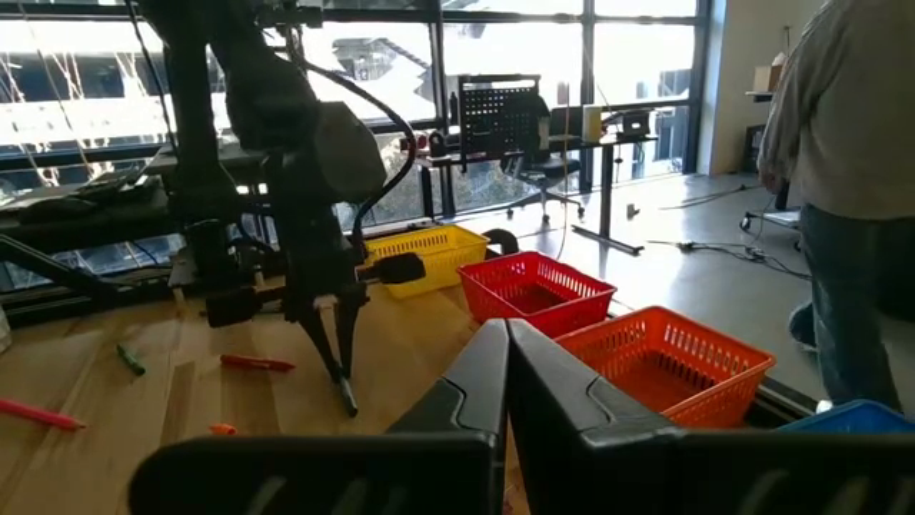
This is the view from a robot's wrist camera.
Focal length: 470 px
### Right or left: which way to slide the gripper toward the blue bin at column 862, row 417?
right

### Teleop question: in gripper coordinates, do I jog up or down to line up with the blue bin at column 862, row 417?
down

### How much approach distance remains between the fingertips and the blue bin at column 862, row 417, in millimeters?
152 millimeters

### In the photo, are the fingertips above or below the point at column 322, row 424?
above

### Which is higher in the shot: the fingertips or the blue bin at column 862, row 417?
the fingertips

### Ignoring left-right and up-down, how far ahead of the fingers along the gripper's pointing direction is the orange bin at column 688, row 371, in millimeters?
235 millimeters

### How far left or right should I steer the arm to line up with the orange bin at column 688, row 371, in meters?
right: 0.175 meters

